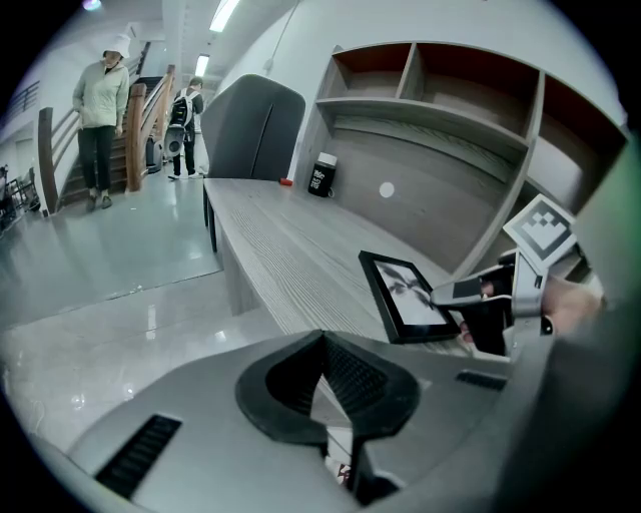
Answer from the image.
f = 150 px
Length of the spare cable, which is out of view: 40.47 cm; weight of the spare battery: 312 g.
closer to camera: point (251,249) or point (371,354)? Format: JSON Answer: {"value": "point (371,354)"}
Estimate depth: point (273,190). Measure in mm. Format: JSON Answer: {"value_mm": 458}
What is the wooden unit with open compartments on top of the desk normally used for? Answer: It is normally used for storing and displaying things such as books.
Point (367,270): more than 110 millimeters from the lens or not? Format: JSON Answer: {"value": true}
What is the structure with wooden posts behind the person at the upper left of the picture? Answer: It is a staircase.
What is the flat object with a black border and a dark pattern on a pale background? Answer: It is a framed picture.
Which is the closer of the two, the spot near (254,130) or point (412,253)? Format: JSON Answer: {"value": "point (412,253)"}
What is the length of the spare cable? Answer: 40.47 cm
